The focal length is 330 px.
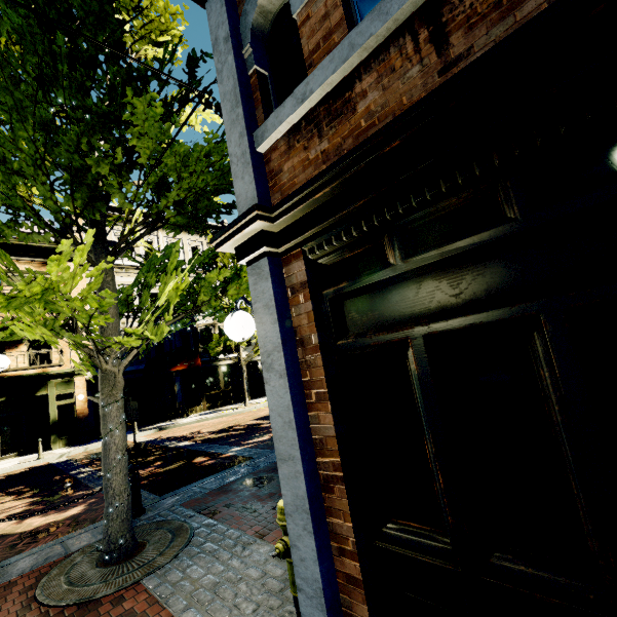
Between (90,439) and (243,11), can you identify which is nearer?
(243,11)

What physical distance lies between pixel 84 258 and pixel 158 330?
106cm

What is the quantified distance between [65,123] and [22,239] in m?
1.81

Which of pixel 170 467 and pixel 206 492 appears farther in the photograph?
pixel 170 467

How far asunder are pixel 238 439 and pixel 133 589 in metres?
8.11

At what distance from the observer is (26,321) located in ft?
9.76

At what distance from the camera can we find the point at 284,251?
282 centimetres

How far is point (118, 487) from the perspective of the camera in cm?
455

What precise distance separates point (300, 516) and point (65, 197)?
485 centimetres

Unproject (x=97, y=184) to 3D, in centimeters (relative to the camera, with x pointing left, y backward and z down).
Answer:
(274, -425, -161)

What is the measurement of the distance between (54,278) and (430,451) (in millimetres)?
3457

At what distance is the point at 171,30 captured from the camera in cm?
685

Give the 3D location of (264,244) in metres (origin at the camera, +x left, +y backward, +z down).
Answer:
(0.36, -2.67, -0.52)

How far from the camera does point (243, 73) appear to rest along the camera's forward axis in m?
3.09

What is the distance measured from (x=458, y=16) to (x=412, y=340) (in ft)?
6.01

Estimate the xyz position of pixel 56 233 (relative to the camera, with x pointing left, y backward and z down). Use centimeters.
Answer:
(387, -504, -115)

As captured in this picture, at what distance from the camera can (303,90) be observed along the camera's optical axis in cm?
252

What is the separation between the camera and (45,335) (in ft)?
10.2

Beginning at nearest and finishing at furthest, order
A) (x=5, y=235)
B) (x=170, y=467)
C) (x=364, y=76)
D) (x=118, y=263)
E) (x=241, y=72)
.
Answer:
1. (x=364, y=76)
2. (x=241, y=72)
3. (x=5, y=235)
4. (x=170, y=467)
5. (x=118, y=263)

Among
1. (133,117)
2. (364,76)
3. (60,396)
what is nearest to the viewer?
(364,76)

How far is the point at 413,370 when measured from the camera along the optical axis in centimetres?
220

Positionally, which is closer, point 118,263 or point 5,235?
point 5,235

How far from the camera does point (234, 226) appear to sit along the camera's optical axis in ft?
8.85
